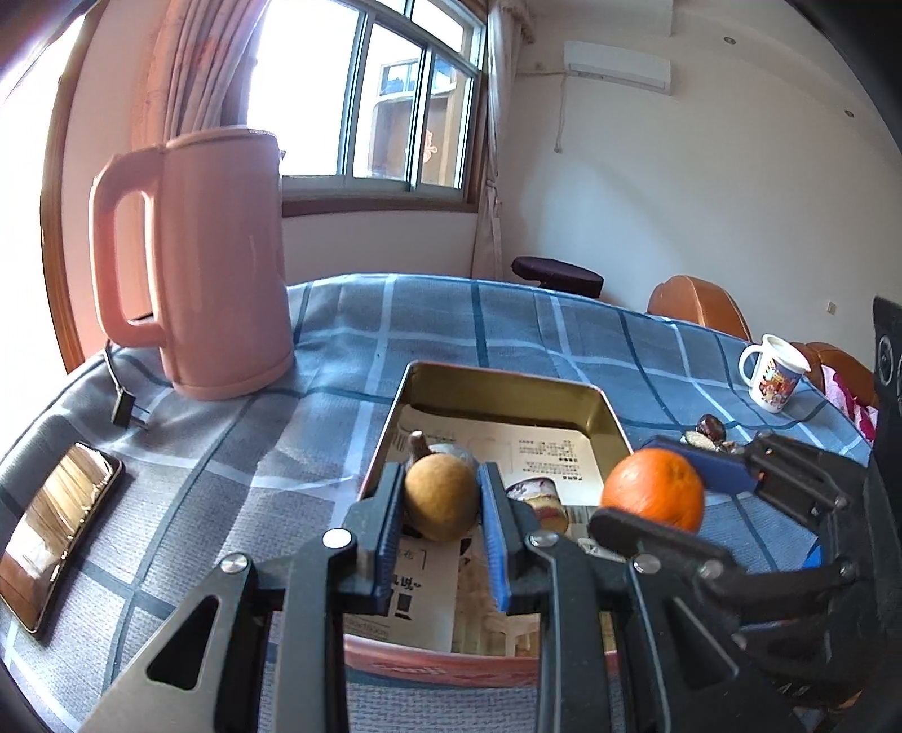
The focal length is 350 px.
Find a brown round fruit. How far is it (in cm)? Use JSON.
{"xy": [440, 484], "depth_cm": 10.3}
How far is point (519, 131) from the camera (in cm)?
200.9
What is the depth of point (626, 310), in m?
0.43
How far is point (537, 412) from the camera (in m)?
0.27
